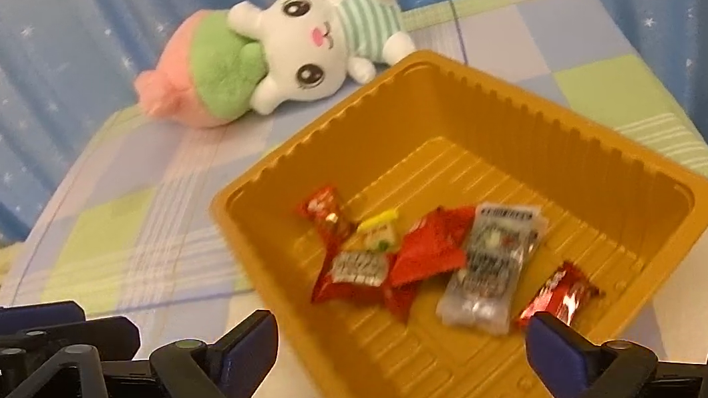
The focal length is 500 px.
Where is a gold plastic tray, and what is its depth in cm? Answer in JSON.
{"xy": [435, 133], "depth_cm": 41.9}
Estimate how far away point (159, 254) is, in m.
0.449
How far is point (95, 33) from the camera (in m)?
0.711
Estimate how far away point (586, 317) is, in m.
0.267
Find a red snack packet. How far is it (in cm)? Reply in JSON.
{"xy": [568, 290], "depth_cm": 26.9}
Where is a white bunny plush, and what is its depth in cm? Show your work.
Pixel: (327, 37)
Opposite edges: (264, 55), (402, 19)
Span in pixels = sqrt((402 - 264)^2 + (55 - 19)^2) = 143 px
Actual span ≈ 15.5 cm
Distance from the camera = focal length * actual span / span in pixels = 500 * 15.5 / 143 = 54.2 cm
